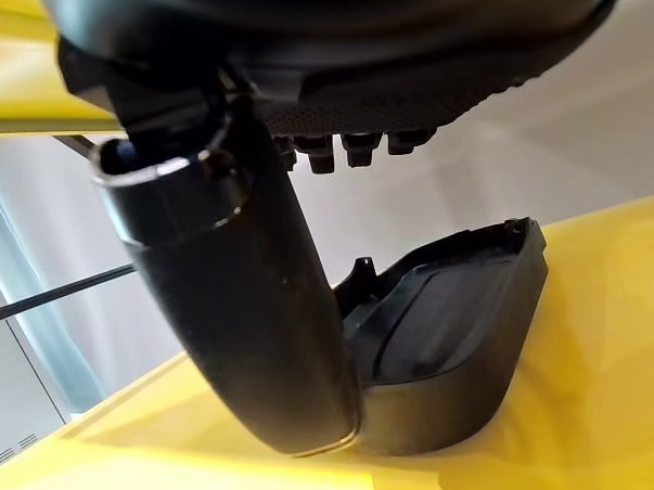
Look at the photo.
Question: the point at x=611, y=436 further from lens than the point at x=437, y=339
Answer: no

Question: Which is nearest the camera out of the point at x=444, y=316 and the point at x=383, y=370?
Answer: the point at x=383, y=370

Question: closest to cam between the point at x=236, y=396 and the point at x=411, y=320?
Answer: the point at x=236, y=396

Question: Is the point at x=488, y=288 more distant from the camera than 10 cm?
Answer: yes

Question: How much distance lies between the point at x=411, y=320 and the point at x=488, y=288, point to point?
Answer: ~4.2 cm

